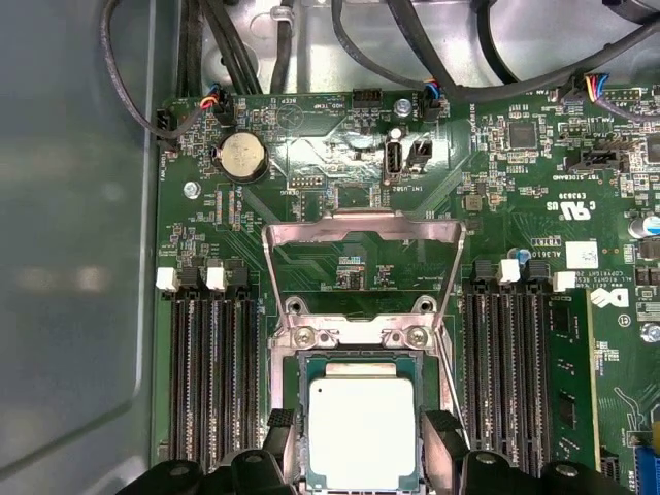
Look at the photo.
Quick one: depth of the spot at pixel (621,294)?
16.9 centimetres.
Give me the depth of the spot at pixel (504,127).
17.8 centimetres.
Which lies at a shorter distance from the camera: the spot at pixel (75,227) or the cpu cover at pixel (361,229)?
The spot at pixel (75,227).
